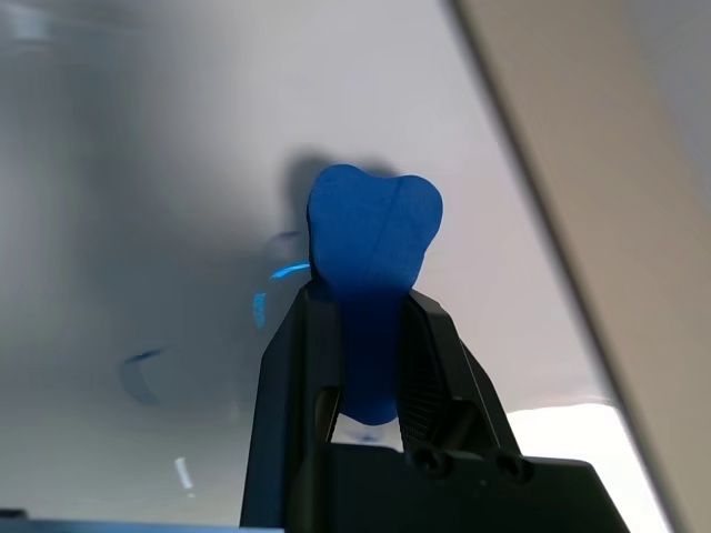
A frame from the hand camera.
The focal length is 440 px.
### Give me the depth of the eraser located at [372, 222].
Around 12.3 centimeters.

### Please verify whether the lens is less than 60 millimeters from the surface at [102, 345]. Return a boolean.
False

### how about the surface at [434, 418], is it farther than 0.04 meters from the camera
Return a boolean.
True

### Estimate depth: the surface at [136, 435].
Around 15.1 centimeters.

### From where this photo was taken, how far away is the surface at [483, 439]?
Around 8.3 centimeters.

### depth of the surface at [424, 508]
Around 6.1 centimeters.

